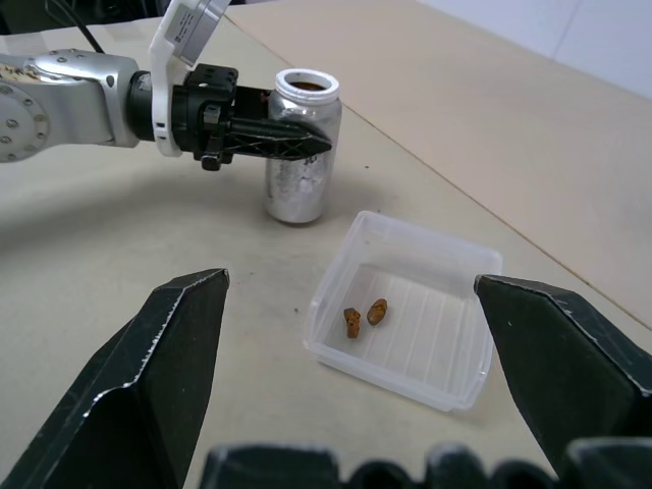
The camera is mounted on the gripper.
Q: How long would a straight line from the spot at (175, 226) to the box at (406, 312) be, in inches?
A: 7.2 inches
Q: Depth to the spot at (175, 226), please. Answer in inches.
A: 12.0 inches
Q: Estimate how far from the lens the spot at (246, 197) is. Answer in inches.
A: 13.2 inches
Q: Which is more close to camera, the spot at (444, 435) or the spot at (299, 77)?
A: the spot at (444, 435)
Q: What depth does the camera see the box at (406, 312) at, in inches?
A: 10.6 inches
Q: 6.9 inches — is the spot at (642, 323) closer than that to the camera?
A: no
Q: Need depth of the spot at (140, 138) from the camera. Answer in inches.
A: 11.2 inches
Q: How far away from the viewer does the spot at (114, 245) sit, in inches?
A: 11.3 inches
